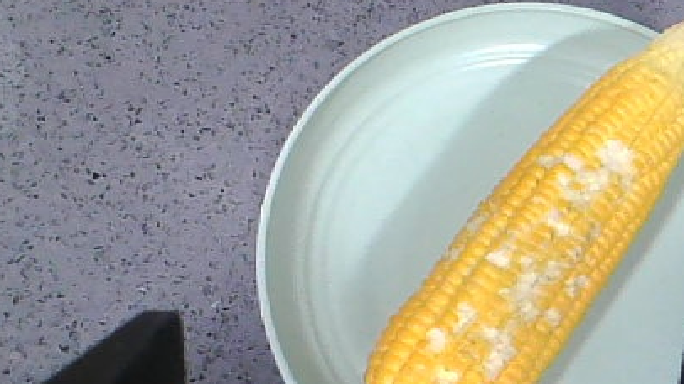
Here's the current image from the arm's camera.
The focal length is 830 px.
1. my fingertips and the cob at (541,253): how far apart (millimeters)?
140 mm, roughly.
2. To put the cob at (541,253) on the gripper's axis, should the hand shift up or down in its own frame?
To aim directly at the cob at (541,253), the end effector must shift, in its own frame, down.
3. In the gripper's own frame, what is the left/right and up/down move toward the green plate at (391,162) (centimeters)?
Shift 1.7 cm to the left and 4.1 cm down.
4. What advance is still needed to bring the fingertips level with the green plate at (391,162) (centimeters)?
About 19.5 cm.
